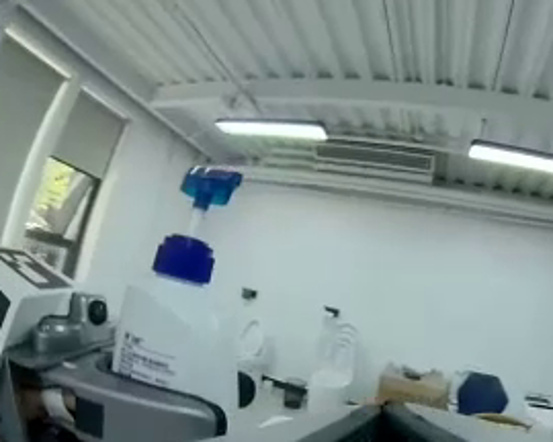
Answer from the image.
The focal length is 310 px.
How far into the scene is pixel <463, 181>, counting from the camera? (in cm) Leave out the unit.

317

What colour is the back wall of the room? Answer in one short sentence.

The back wall is white.

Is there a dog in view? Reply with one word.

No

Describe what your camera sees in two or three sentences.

The view looks up into a bright room with white walls, a ribbed ceiling and two lit strip lights. A white container with a label and a blue top stands in the foreground, close to some grey equipment. There is a window on the left, and a cardboard box and a dark angular object are at the lower right.

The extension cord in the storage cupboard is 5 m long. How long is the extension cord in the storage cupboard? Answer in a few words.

5 m long

